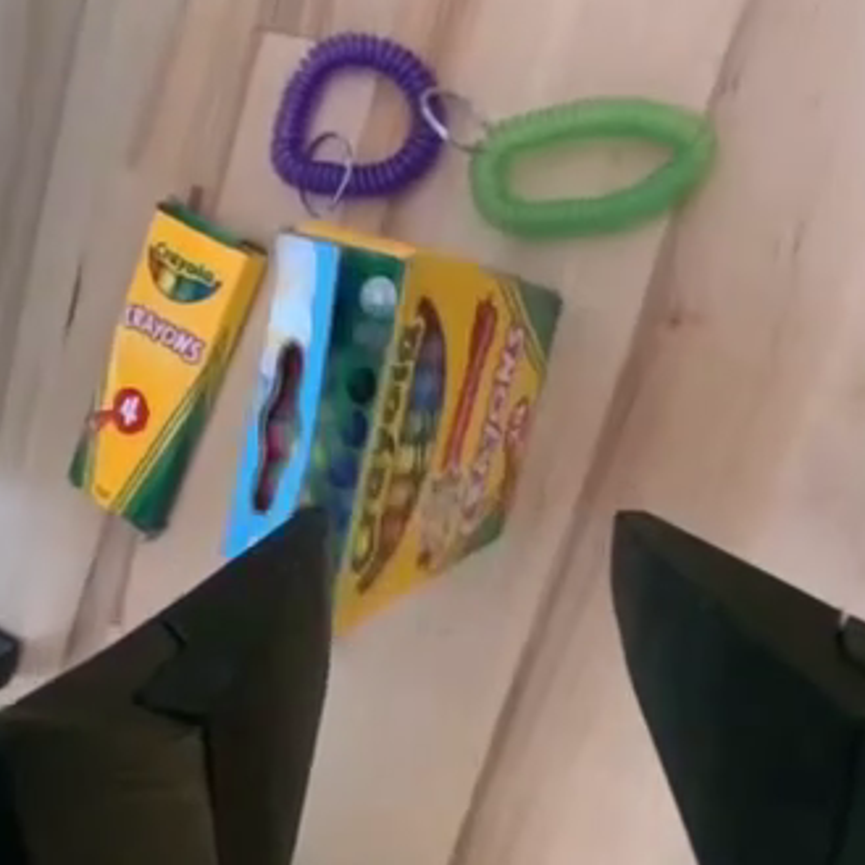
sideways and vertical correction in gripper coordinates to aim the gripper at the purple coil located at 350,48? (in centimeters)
3 centimeters left / 7 centimeters up

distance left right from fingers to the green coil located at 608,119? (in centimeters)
4 centimeters right

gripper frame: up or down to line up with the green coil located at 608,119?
up

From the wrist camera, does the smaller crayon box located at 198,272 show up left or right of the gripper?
left

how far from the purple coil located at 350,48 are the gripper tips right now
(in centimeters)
roughly 18 centimeters

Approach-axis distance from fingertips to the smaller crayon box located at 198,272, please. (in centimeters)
roughly 16 centimeters

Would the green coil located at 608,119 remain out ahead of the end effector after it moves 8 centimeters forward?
yes

